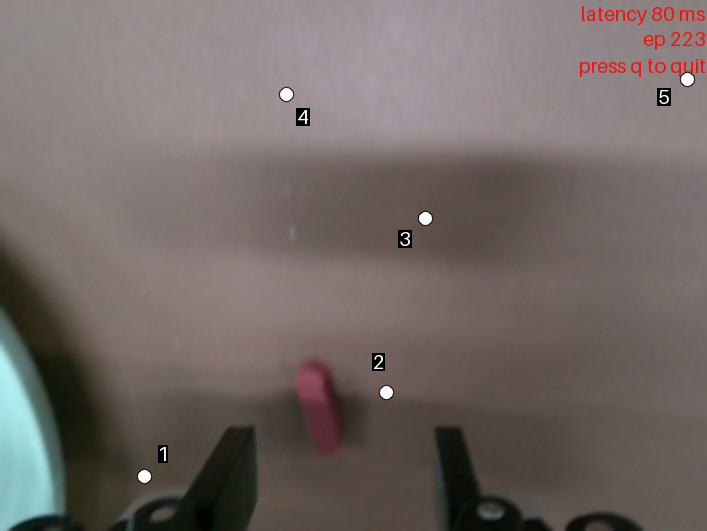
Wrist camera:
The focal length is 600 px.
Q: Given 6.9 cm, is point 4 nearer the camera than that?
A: no
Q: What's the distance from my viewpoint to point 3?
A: Close to 17 cm.
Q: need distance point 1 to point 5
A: Roughly 20 cm.
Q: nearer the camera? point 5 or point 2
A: Point 5, I think.
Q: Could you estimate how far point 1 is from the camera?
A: Roughly 20 cm from the viewpoint.
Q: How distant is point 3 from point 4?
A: It's about 5 cm.
